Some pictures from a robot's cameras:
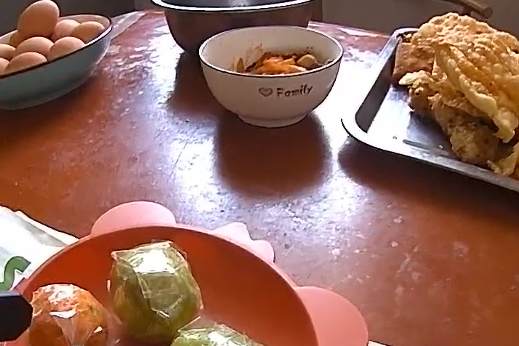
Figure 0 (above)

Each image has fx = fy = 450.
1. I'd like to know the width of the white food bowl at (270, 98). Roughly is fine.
about 10cm
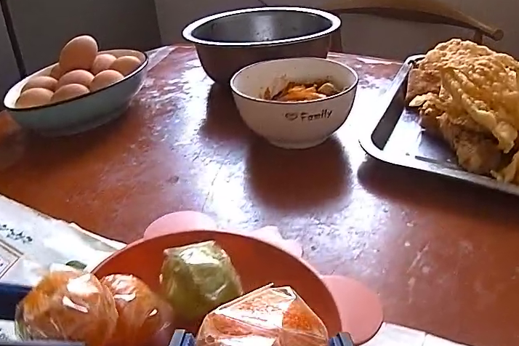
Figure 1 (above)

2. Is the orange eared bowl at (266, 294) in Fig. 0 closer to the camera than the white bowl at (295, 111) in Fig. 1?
yes
